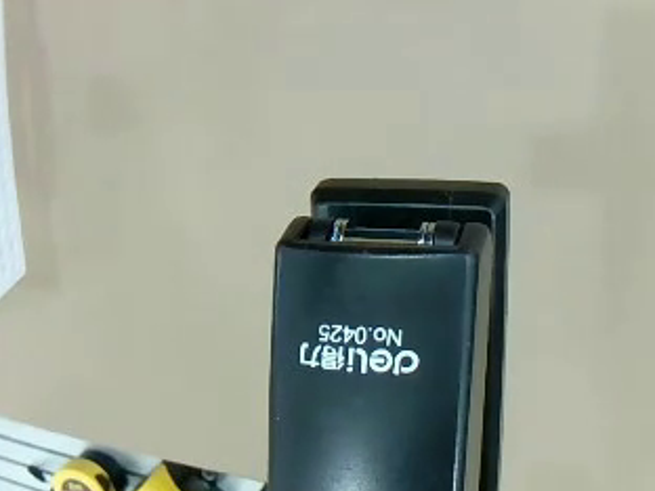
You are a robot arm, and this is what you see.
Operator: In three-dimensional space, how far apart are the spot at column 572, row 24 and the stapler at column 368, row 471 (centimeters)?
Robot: 27.4 cm
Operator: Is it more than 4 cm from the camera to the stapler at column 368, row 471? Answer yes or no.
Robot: Yes
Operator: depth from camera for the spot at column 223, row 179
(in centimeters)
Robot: 39.5 cm
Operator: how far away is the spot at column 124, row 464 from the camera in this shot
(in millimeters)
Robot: 686 mm
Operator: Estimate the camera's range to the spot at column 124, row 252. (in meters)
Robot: 0.429 m
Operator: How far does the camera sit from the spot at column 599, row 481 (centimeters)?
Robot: 39.8 cm
